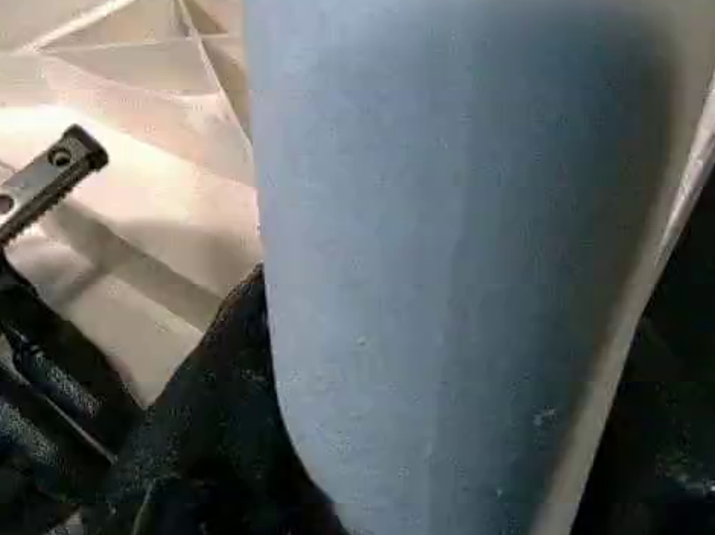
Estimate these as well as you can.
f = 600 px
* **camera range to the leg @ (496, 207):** 48 mm
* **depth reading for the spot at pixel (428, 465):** 63 mm
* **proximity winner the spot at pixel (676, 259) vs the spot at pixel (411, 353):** the spot at pixel (411, 353)
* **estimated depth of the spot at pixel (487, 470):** 63 mm
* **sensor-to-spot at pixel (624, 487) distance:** 69 mm
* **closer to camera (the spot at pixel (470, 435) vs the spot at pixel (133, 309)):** the spot at pixel (470, 435)
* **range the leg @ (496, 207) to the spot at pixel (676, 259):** 249 mm
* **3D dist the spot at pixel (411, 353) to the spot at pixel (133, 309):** 240 mm
